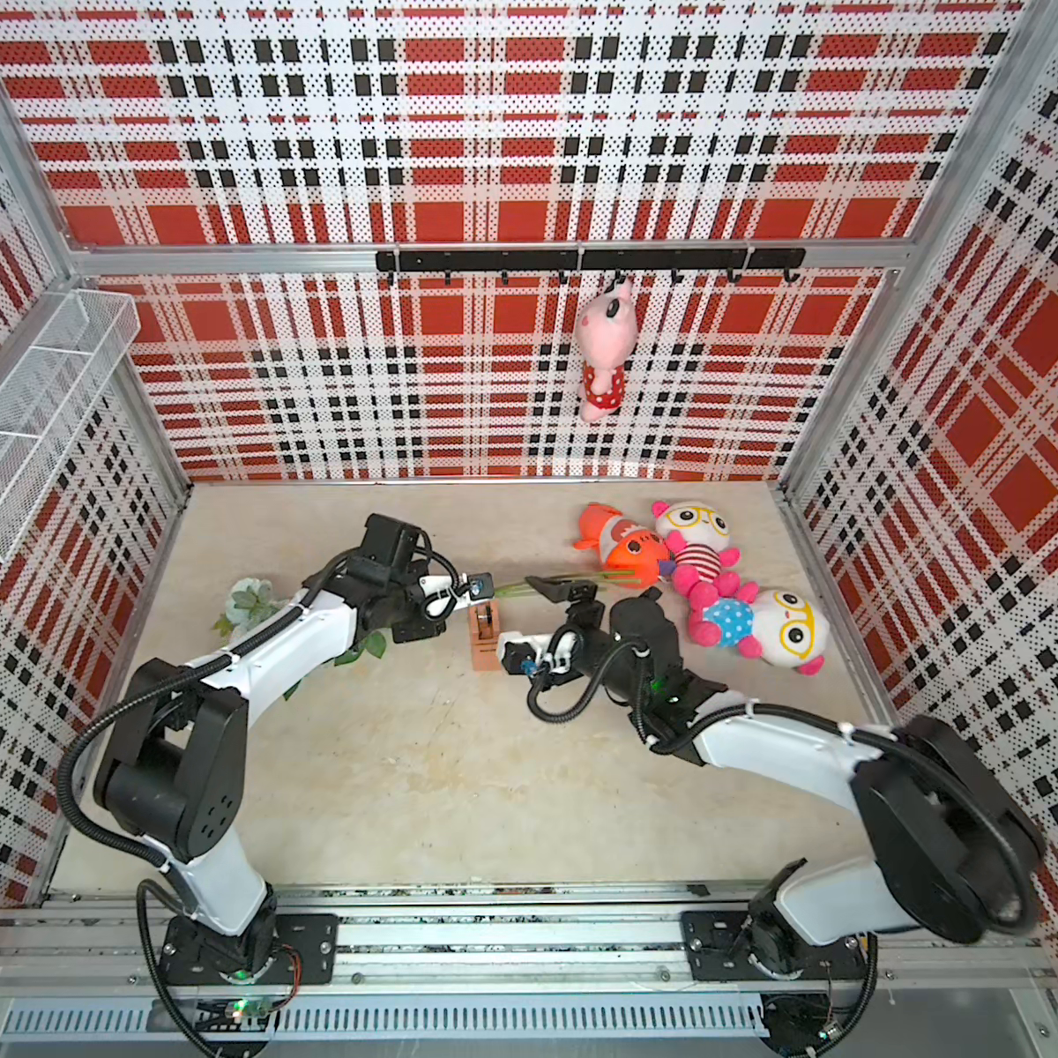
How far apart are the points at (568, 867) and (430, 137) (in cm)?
93.2
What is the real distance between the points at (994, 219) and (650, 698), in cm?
74.8
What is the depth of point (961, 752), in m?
0.469
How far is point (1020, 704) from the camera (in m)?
0.774
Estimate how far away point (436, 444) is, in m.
1.243
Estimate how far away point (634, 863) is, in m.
0.822
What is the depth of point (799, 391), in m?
1.122
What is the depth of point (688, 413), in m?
1.183
